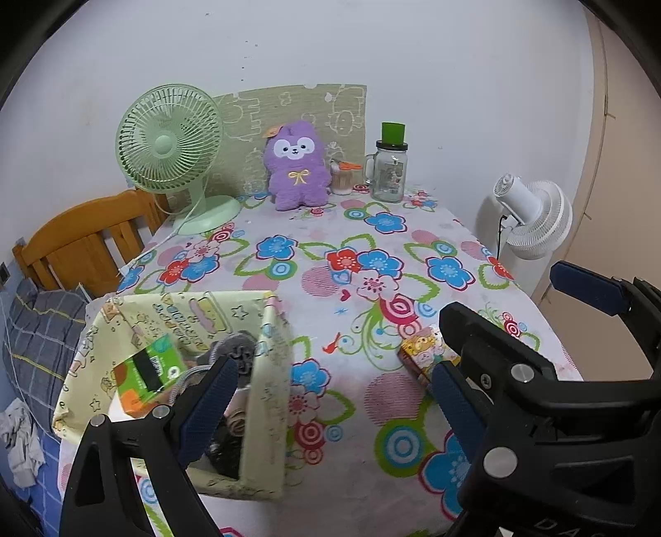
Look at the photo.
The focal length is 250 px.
what is the distance from camera to the spot at (322, 105) minus the distance to the spot at (471, 390)
Roughly is fine. Tell me briefly.
43 cm farther.
Quick check: how far is the spot at (497, 141) from the spot at (264, 330)? Roughly is fine. Tell me briefly.
Looks like 88 cm.
The spot at (128, 197) is further than the spot at (185, 326) by how much? Roughly is fine. Answer in a sentence.
That's about 28 cm.
Range to the spot at (264, 330)? Roughly is fine. Answer in a sentence.
The spot at (264, 330) sits about 17 cm away.
Depth reading at the spot at (320, 371)? Roughly is fine. Answer in a sentence.
I'd estimate 25 cm.
Say the depth of the spot at (497, 141). Roughly is fine. Tell me briefly.
Somewhere near 60 cm.
how far away is the spot at (471, 390) from the spot at (185, 326)
Roughly is fine. Tell me briefly.
Around 24 cm.
